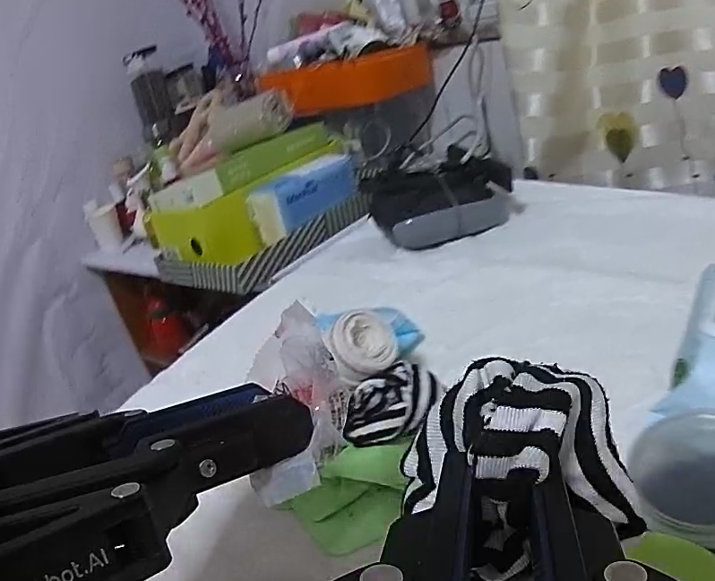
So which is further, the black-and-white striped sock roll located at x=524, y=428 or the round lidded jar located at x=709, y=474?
Out of the black-and-white striped sock roll located at x=524, y=428 and the round lidded jar located at x=709, y=474, the one further from the camera is the round lidded jar.
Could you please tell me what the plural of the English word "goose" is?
Geese
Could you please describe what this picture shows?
Black robotic grippers reach over a white surface, one of them at a black-and-white striped fabric item, with a rolled white cloth, a green cloth and clear plastic nearby and a cluttered shelf of boxes and containers behind.
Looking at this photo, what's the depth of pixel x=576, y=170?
The photo places pixel x=576, y=170 at a depth of 71.8 cm.
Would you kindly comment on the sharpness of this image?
The image is somewhat soft and grainy, especially in the background.
